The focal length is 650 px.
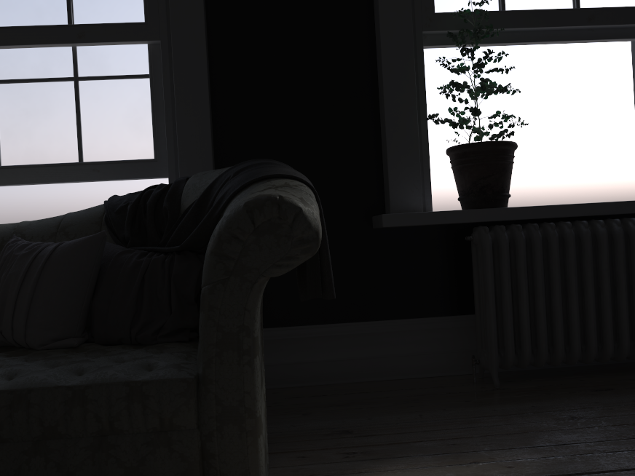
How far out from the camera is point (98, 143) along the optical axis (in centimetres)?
346

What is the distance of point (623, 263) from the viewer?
10.9 feet

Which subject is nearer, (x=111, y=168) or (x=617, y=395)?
(x=617, y=395)

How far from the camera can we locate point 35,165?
341cm

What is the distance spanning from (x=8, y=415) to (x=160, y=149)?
6.22 ft

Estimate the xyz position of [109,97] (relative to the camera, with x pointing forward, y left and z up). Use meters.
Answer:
(3.46, 1.12, 0.76)

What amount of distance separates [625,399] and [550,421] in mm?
509

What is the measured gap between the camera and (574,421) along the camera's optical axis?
104 inches

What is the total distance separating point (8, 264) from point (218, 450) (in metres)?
1.25

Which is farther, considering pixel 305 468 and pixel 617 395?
pixel 617 395

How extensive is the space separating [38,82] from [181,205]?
1.36 metres

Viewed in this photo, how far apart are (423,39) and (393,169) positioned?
755mm

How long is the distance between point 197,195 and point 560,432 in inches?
67.3

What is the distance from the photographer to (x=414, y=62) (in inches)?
140

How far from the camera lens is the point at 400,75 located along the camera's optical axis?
3.49 meters

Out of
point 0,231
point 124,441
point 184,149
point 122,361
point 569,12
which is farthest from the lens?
point 569,12

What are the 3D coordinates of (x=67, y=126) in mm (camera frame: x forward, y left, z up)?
(3444, 1340, 599)

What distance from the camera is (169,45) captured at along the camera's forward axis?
3432 millimetres

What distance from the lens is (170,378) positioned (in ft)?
6.20

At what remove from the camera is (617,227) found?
3.35 meters

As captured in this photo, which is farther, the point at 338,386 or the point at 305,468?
the point at 338,386

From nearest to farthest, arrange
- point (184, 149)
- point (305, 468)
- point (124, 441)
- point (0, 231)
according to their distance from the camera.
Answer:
point (124, 441) → point (305, 468) → point (0, 231) → point (184, 149)

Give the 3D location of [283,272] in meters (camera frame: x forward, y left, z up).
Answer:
(1.91, 0.10, -0.10)
